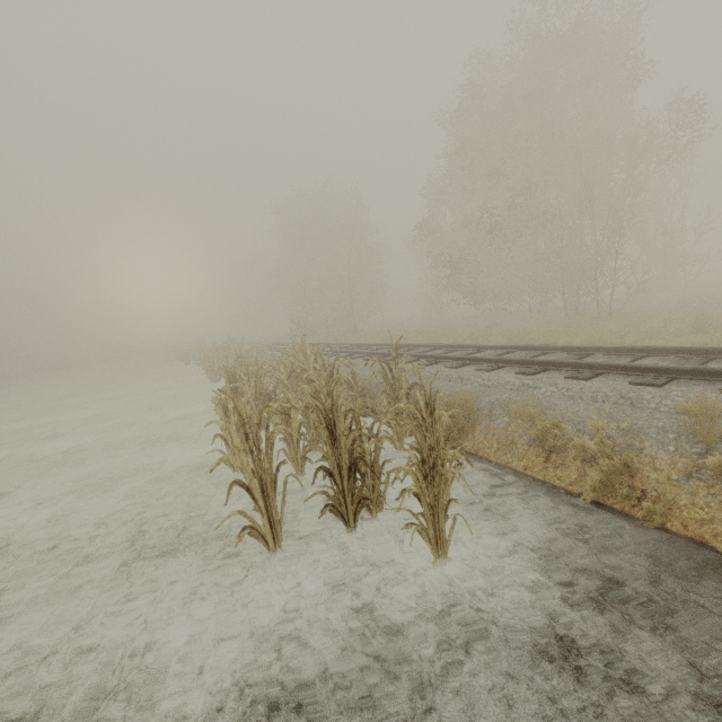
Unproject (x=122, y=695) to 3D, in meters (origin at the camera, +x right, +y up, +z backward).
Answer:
(-1.81, -2.54, -2.75)

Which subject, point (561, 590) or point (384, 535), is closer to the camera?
point (561, 590)

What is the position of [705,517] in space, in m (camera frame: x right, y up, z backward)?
(3.15, -1.43, -3.30)

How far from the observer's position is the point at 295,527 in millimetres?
4633

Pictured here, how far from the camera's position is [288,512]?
5.02 m

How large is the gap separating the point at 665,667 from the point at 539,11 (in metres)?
28.2

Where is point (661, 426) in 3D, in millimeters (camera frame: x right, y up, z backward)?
(3536, -776, -4246)

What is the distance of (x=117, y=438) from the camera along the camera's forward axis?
34.1 ft

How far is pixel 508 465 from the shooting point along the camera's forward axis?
5.01m

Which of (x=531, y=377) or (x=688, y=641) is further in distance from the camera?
(x=531, y=377)

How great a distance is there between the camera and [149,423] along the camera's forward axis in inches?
460

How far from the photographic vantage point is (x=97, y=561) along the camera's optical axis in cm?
452

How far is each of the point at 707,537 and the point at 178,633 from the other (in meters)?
4.77

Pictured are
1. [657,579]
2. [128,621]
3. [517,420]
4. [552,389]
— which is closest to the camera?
[657,579]

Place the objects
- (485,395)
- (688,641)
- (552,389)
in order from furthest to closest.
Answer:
(485,395) > (552,389) > (688,641)

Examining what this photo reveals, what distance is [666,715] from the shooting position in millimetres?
2094

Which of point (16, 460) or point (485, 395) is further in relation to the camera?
point (16, 460)

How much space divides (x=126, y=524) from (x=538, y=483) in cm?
583

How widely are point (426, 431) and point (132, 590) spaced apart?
3658 mm

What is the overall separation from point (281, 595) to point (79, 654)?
1.76m

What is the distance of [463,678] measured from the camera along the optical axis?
8.12 ft
